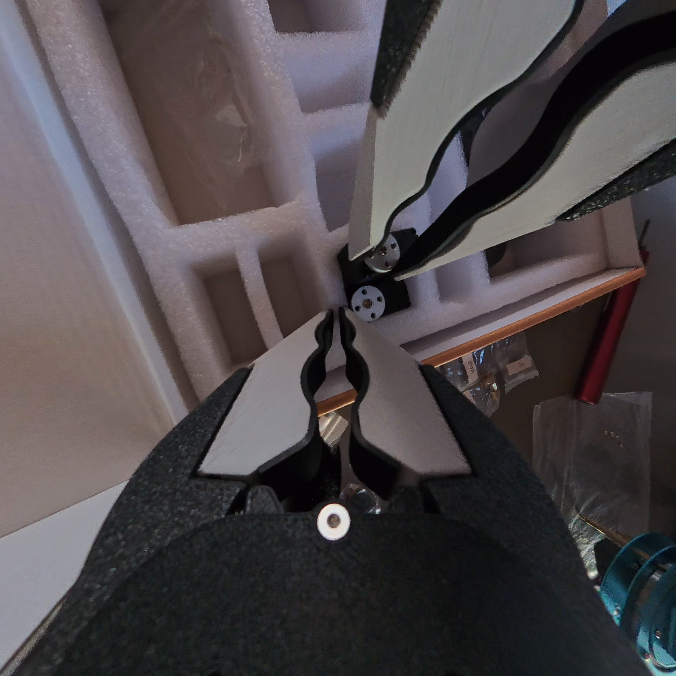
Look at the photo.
Tell me the distance from the camera to the foam tray at (219,233).
Around 133 millimetres.
Can you tell how far the red tube at (607,344) is from the camera?
I'd say 285 millimetres.
pixel (41,236) further from lens than pixel (368,83)
Return a boolean.
false
What is the distance between the red tube at (607,344) and the foam tray at (219,233), measured point to point?
I get 364 millimetres.
which of pixel (169,372) and pixel (244,360) does the camera see from farther away
Pixel (244,360), I'd say.
In three-dimensional space, how far apart are pixel (93,263) and pixel (244,360)?
approx 90 millimetres
